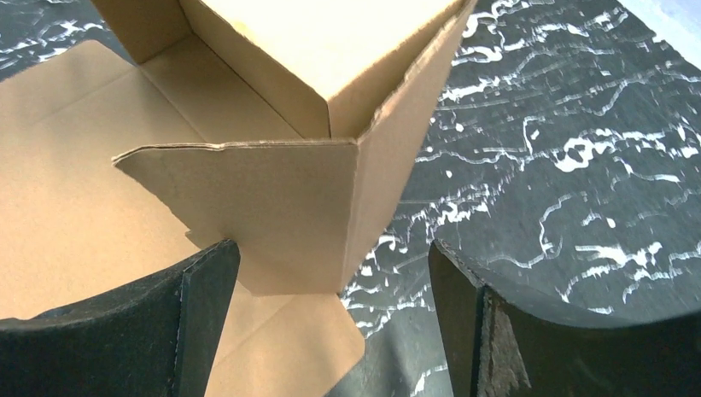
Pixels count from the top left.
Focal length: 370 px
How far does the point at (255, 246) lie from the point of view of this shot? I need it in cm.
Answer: 15.3 centimeters
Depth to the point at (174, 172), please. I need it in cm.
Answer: 9.9 centimeters
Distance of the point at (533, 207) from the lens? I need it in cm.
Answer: 28.2 centimeters
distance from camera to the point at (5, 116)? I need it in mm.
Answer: 310 millimeters
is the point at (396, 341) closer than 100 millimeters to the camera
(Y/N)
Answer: N
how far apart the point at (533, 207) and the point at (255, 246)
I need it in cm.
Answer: 22.1 centimeters
